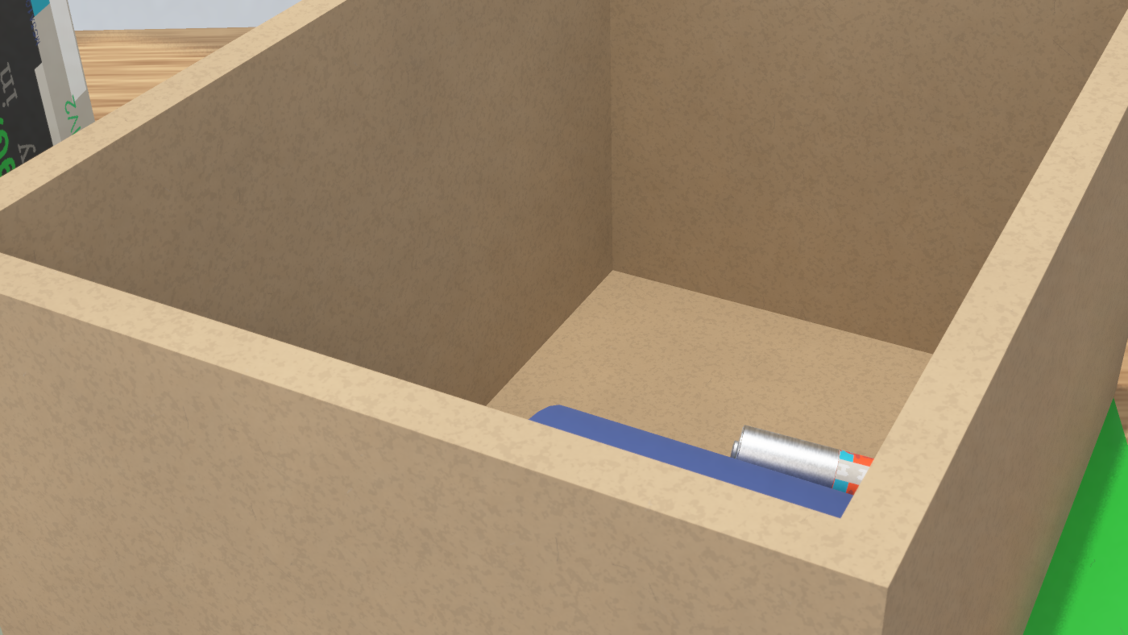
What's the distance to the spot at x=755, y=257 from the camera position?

about 54.7 cm

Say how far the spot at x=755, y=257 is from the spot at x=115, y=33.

about 42.0 cm

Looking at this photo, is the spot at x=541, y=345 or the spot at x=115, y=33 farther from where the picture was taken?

the spot at x=115, y=33

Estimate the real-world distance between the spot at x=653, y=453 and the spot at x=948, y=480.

about 14.3 cm

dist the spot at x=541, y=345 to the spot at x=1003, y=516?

about 25.6 cm

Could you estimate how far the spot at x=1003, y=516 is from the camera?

about 30.6 cm

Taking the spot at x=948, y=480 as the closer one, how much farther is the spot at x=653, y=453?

about 13.8 cm

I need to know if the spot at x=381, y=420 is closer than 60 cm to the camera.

yes

